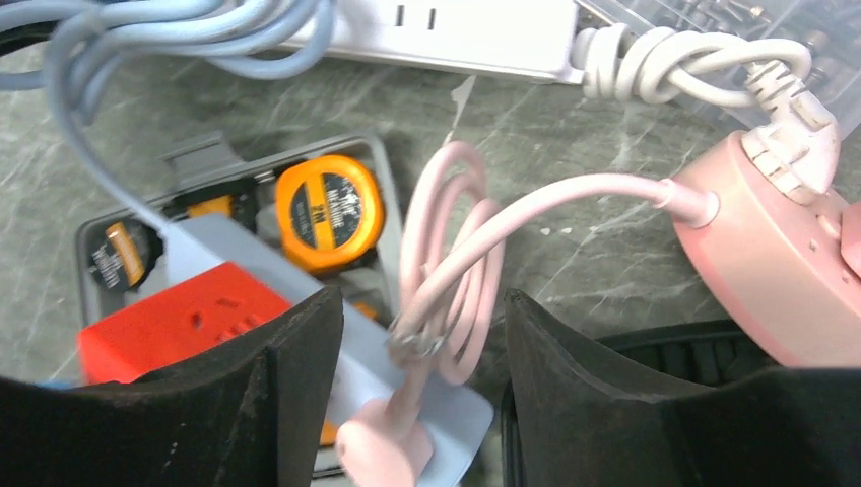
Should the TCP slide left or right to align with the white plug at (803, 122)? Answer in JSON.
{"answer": "right"}
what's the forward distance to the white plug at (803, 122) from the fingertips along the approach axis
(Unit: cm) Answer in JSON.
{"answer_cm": 4.1}
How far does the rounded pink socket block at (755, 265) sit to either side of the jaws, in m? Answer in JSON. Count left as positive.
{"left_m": -0.103}
